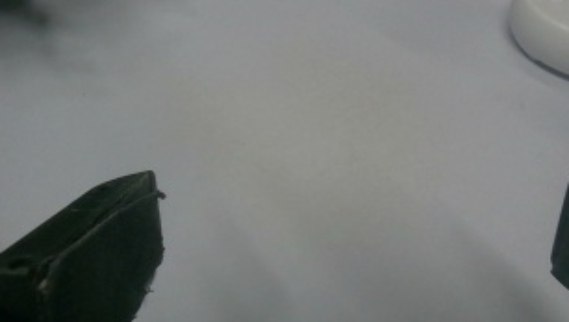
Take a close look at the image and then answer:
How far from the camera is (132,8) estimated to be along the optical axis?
326mm

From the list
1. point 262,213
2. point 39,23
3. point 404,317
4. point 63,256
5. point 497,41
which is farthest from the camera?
point 39,23

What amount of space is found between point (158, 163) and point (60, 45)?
15.1 cm

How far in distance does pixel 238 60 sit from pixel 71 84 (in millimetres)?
105

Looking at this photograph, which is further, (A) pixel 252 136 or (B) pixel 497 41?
(B) pixel 497 41

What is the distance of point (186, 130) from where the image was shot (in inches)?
8.86

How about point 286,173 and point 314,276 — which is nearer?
point 314,276

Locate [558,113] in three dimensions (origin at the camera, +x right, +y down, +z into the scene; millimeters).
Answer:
(153, -26, 212)

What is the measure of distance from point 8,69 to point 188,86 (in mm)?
125

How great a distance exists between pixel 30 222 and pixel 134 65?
12.3 cm

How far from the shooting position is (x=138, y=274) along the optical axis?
7.7cm

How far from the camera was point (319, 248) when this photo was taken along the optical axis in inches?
6.62

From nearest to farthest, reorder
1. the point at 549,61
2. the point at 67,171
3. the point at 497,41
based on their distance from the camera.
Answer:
the point at 67,171, the point at 549,61, the point at 497,41

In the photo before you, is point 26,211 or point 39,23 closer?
point 26,211

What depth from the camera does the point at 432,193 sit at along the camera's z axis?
183 mm

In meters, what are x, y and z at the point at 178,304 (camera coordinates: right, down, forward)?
(-0.040, 0.055, 0.157)

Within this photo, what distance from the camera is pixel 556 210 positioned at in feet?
0.56

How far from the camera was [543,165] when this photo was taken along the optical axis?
0.19 metres

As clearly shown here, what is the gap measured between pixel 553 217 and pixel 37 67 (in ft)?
1.02

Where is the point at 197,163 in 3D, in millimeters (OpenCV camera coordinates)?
(-43, 1, 207)

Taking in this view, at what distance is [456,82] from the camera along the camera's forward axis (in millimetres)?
237

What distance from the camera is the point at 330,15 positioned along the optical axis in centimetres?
30.0

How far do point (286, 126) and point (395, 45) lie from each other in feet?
0.35
